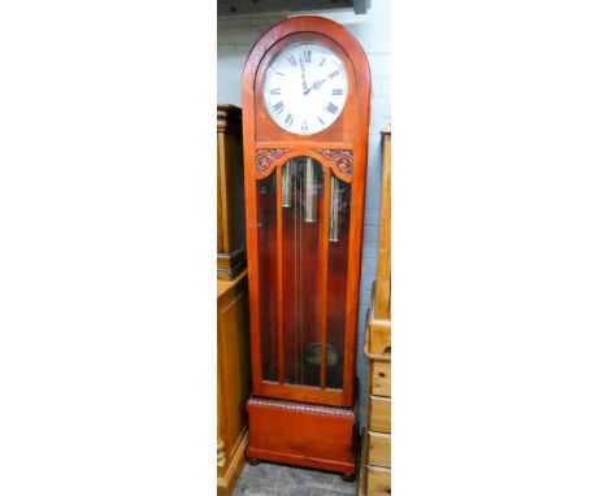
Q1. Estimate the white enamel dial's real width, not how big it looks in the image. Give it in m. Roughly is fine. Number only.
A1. 0.3

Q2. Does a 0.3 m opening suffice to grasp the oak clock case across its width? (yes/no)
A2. No

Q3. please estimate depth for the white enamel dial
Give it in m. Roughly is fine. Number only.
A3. 2.3

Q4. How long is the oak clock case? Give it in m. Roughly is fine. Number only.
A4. 1.8

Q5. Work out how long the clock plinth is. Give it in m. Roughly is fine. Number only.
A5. 0.5

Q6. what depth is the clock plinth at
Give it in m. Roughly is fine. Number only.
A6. 2.6

